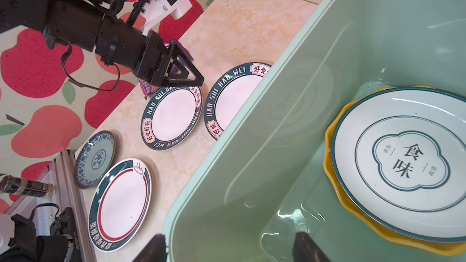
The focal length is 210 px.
**Question:** Looking at the image, is the bin at pixel (250, 141) situated on the gripper's left or right?
**Answer:** right

**Question:** Tell me how much farther the gripper must advance to line up with the white plate at pixel (421, 160).
**Answer:** 14.7 centimetres

**Question:** Looking at the image, how far left or right of the fingertips is the white plate at pixel (421, 160)?
**Answer:** right: 24.0 centimetres

**Question:** How much reach is still needed along the approach axis to get level with the bin at pixel (250, 141)?
**Answer:** 11.5 centimetres

